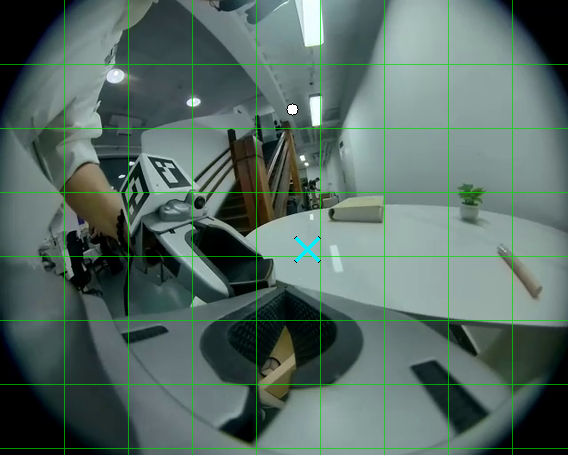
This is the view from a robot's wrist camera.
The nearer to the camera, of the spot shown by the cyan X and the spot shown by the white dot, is the spot shown by the cyan X.
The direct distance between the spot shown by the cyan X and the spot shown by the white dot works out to 3.28 m.
